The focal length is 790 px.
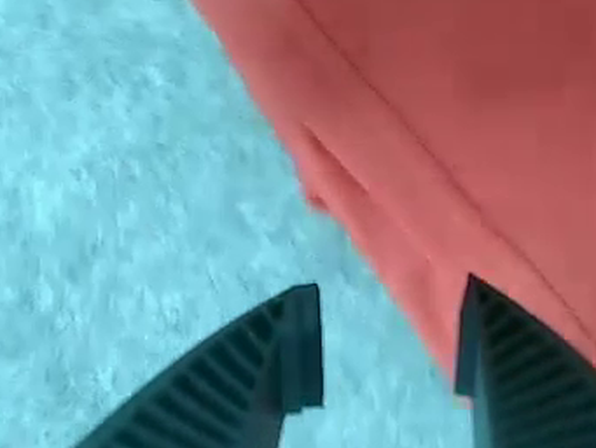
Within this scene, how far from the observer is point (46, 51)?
8.50 inches

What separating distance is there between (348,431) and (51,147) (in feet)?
0.365

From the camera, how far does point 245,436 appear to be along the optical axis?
0.100 meters

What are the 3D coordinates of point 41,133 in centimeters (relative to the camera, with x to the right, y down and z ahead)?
(-7.0, -2.5, 22.2)

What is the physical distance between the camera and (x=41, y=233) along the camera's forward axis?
22.8 centimetres

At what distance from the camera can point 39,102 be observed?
220 mm

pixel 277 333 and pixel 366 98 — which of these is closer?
pixel 277 333

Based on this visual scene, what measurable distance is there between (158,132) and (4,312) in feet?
0.236

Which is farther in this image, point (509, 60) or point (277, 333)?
point (509, 60)

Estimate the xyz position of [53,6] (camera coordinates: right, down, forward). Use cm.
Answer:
(-6.4, -5.8, 21.2)

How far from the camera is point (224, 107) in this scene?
0.205 metres

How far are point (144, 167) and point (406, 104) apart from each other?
76 millimetres

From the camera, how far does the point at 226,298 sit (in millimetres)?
216

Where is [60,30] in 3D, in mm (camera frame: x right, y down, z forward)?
(-63, -51, 213)

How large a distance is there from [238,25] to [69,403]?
0.394 feet

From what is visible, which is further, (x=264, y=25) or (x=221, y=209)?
(x=221, y=209)

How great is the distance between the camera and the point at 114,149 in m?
0.217

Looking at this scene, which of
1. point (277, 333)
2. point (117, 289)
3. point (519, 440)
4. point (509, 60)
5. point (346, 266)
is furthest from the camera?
point (117, 289)

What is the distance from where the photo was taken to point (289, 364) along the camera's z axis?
0.395 feet

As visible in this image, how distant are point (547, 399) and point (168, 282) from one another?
5.46 inches

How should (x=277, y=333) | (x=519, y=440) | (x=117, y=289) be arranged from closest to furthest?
(x=519, y=440) < (x=277, y=333) < (x=117, y=289)

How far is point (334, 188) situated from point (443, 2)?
0.051m

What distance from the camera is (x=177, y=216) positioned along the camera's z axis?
0.707 feet
